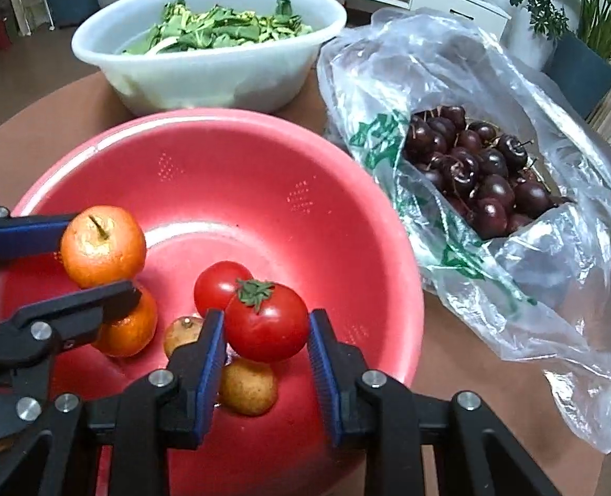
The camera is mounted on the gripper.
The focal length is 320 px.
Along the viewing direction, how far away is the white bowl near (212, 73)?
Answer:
18.1 cm
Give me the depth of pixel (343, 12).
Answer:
22.2 cm
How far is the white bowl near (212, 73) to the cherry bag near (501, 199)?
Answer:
20.8 cm
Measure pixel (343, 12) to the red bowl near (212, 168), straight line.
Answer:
18.5 cm
